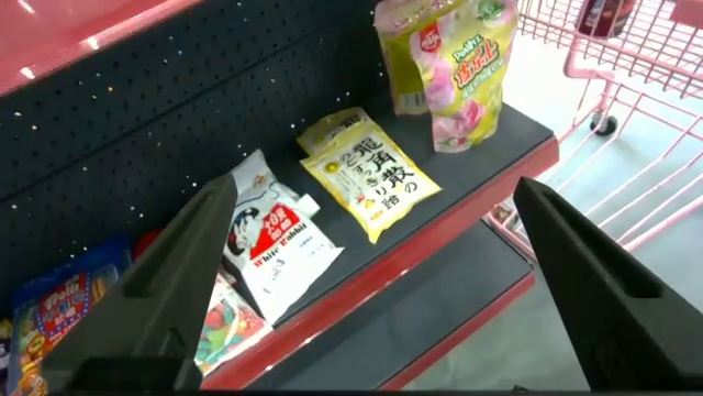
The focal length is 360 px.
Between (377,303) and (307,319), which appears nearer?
(307,319)

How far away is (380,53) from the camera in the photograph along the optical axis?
2.122 feet

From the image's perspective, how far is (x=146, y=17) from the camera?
169 millimetres

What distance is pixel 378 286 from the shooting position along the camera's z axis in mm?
519

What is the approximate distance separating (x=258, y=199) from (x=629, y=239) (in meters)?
0.95

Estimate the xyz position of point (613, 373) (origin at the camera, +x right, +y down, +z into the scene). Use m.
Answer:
(0.060, 0.038, 0.083)

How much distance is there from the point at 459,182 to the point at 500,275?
40.9 centimetres

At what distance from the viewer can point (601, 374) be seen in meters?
0.09

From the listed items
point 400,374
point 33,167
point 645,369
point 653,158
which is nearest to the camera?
point 645,369

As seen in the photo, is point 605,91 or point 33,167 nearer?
point 33,167

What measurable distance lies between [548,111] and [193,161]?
42.13 inches

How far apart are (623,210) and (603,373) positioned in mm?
1107

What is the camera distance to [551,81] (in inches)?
47.90

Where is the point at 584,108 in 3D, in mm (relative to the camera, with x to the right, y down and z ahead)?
(729, -307, 1125)

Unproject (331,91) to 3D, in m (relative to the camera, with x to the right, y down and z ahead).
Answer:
(-0.035, -0.205, 0.647)

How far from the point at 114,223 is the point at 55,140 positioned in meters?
0.16

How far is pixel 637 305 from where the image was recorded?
7.7cm

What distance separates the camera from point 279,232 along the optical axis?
1.675 ft

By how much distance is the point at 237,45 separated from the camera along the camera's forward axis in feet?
1.70

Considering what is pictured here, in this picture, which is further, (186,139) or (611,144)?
(611,144)

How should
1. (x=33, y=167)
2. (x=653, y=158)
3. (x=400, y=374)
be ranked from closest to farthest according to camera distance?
(x=33, y=167) < (x=400, y=374) < (x=653, y=158)

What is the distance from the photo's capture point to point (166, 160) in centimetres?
56.6

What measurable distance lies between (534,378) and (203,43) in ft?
3.09
